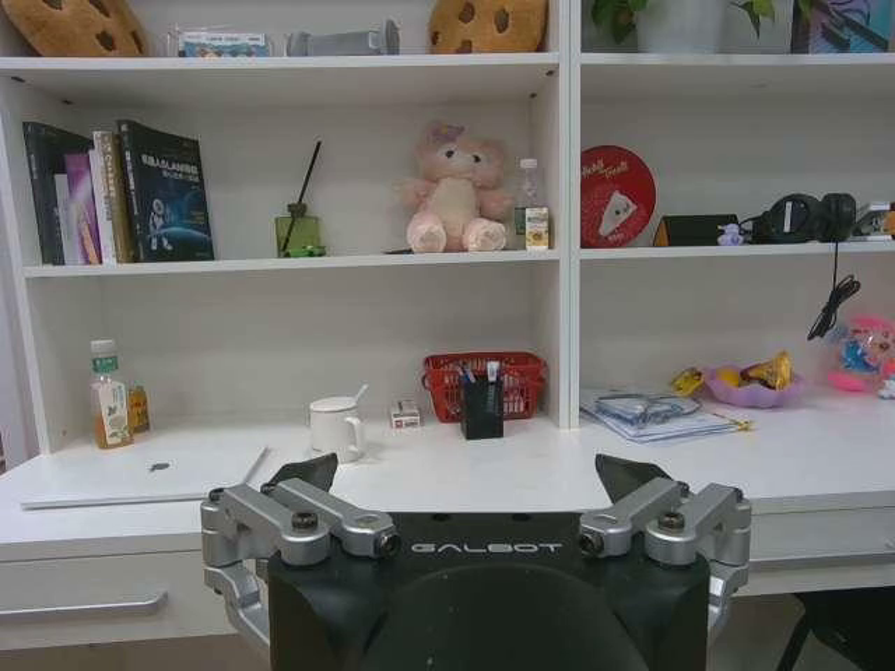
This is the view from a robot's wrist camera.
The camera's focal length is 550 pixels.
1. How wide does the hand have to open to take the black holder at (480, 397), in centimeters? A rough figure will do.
Approximately 8 centimeters
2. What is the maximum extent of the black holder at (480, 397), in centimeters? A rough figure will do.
Approximately 11 centimeters
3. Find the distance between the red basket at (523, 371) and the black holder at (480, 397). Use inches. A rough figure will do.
Approximately 6 inches
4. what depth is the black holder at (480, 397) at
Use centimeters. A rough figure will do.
Approximately 101 centimeters
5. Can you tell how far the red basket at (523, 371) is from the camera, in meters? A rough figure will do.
Approximately 1.10 meters
